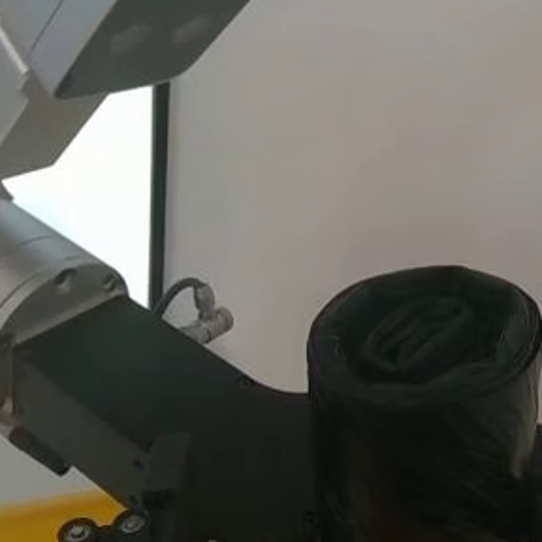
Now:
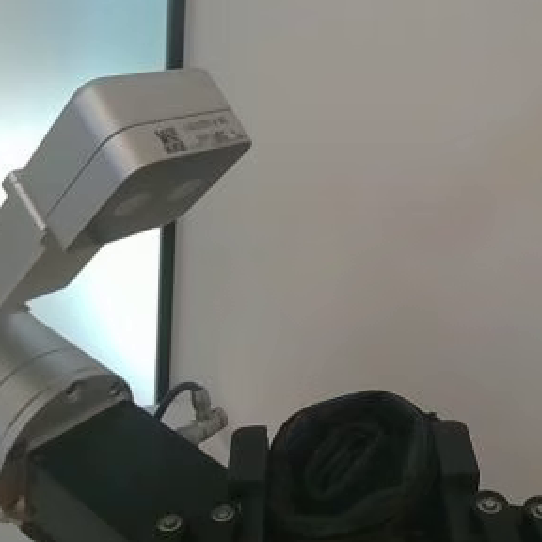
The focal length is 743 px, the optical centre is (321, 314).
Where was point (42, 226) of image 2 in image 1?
[23, 69]
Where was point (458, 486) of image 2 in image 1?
moved
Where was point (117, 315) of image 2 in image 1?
[105, 244]
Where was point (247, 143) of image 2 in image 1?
out of view
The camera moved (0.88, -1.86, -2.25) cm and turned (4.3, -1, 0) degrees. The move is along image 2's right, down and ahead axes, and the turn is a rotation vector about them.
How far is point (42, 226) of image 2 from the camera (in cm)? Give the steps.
In image 1: (23, 69)
Lens distortion: small
With the camera's turn undone = (23, 69) rotated by (-4.3, 1, 0) degrees = (44, 131)
Disparity in y = 131 - 226 = -95 px
Pixels from centre = 131 - 314 = -183 px
Depth = (focal length * move down - pixels from centre * move ahead) / disparity = (743 * (-1.86) - (-183) * (-2.25)) / (-95) = (-1381.98 - 411.75) / (-95) = -1793.73 / (-95) = 18.9 cm
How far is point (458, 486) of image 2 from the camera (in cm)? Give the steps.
In image 1: it moved, so can't triangulate
Depth: about 15.9 cm
